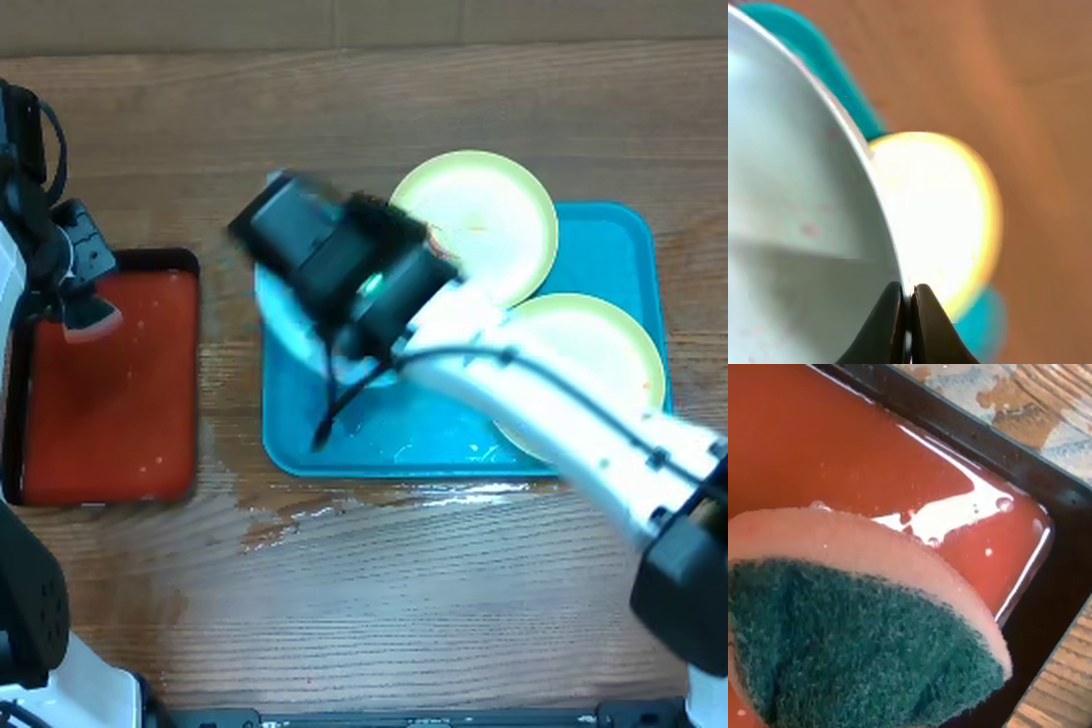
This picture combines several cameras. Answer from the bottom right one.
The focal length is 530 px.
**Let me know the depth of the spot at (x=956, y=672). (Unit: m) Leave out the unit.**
0.084

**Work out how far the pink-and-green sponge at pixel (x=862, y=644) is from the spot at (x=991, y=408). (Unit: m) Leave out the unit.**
0.187

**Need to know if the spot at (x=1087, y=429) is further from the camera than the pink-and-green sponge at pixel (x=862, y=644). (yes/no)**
yes

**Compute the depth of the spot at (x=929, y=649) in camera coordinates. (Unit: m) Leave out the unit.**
0.081

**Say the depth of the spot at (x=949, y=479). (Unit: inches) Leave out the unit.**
9.4

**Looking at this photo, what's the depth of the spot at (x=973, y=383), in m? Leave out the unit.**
0.240

